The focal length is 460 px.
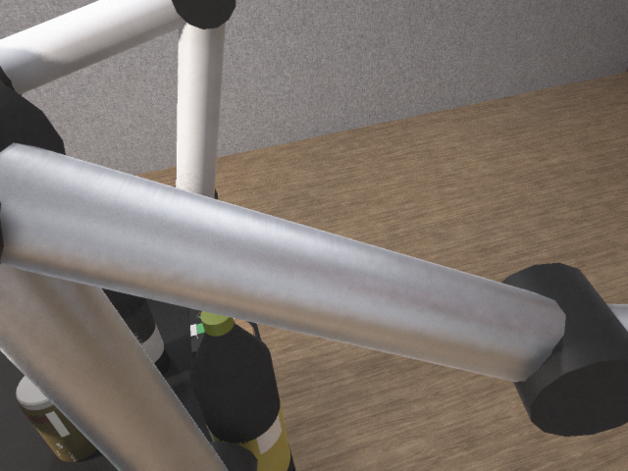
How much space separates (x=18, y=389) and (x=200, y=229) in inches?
20.83

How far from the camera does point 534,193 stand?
2.334 metres

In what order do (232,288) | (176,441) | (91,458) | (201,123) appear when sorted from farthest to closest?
(201,123) → (91,458) → (176,441) → (232,288)

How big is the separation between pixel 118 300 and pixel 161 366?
6.60 inches

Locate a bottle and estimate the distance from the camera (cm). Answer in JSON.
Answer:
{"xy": [239, 392], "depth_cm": 46.0}

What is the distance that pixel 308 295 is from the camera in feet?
0.837

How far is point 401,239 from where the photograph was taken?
2.109 meters

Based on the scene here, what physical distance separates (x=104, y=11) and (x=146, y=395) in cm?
61.2

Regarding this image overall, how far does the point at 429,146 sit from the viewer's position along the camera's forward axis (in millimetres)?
2849

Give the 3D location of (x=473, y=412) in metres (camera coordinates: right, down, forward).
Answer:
(0.483, 0.536, 1.393)

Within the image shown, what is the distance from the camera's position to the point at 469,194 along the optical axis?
2373mm

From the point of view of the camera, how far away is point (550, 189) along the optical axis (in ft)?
7.717

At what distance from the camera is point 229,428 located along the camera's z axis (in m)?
0.488

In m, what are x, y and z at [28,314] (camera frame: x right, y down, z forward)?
(-0.156, 0.043, 0.253)

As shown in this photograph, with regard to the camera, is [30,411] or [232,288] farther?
[30,411]

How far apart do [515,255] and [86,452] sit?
1.774 meters

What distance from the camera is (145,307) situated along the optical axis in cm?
70.9
